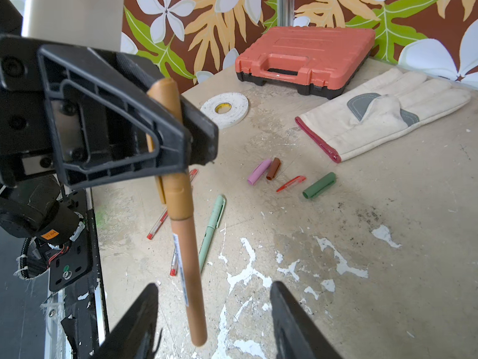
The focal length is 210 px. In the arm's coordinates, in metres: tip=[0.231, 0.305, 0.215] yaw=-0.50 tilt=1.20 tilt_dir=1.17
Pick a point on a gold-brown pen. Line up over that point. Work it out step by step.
Gold-brown pen: pixel (186, 247)
Spot straight below the gripper: (254, 344)
Gap right in the image: about -0.011 m
Gap up in the image: about 0.019 m
Image right, in the arm's axes = (cos(yaw), sin(yaw)) = (cos(-0.50), sin(-0.50)) = (0.878, -0.479)
Image up, in the arm's axes = (-sin(yaw), cos(yaw)) = (0.479, 0.878)
Move = gap right * image right + gap up * image up = -0.011 * (0.878, -0.479) + 0.019 * (0.479, 0.878) = (-0.001, 0.022) m
New position = tip + move = (0.231, 0.305) + (-0.001, 0.022) = (0.230, 0.327) m
Length of the move = sqrt((-0.001)^2 + 0.022^2) = 0.022 m
Already lined up (within 0.02 m)? 0.022 >= 0.02, so no
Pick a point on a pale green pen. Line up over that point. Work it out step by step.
Pale green pen: pixel (211, 230)
Spot straight below the gripper: (254, 344)
Gap right in the image: about -0.050 m
Gap up in the image: about 0.135 m
Image right, in the arm's axes = (cos(yaw), sin(yaw)) = (cos(-0.50), sin(-0.50)) = (0.878, -0.479)
Image up, in the arm's axes = (-sin(yaw), cos(yaw)) = (0.479, 0.878)
Move = gap right * image right + gap up * image up = -0.050 * (0.878, -0.479) + 0.135 * (0.479, 0.878) = (0.021, 0.142) m
New position = tip + move = (0.231, 0.305) + (0.021, 0.142) = (0.252, 0.447) m
Length of the move = sqrt(0.021^2 + 0.142^2) = 0.144 m
Already lined up (within 0.02 m)? 0.144 >= 0.02, so no
